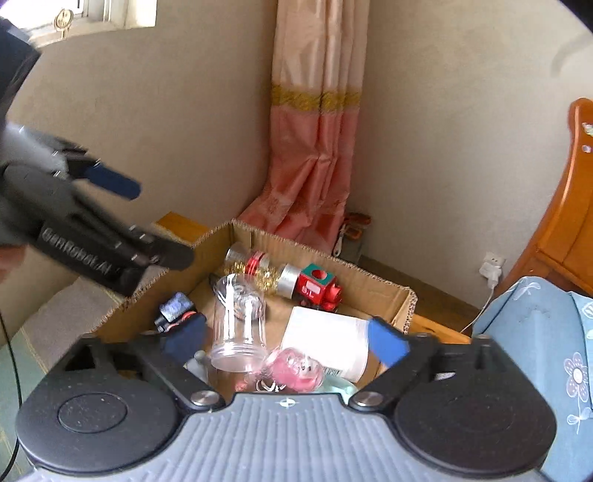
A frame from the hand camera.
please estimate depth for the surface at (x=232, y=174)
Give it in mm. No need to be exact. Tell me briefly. The estimated depth of the surface at (x=232, y=174) from the camera is 718 mm.
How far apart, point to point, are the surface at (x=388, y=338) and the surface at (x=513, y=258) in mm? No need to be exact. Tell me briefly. Straight-line distance, the surface at (x=388, y=338) to the surface at (x=513, y=258): 1043 mm.
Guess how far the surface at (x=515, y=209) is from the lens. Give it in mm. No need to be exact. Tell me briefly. The surface at (x=515, y=209) has a depth from the camera of 694 mm.
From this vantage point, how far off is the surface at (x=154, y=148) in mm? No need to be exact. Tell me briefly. Along the camera's viewing axis, the surface at (x=154, y=148) is 465 mm out.
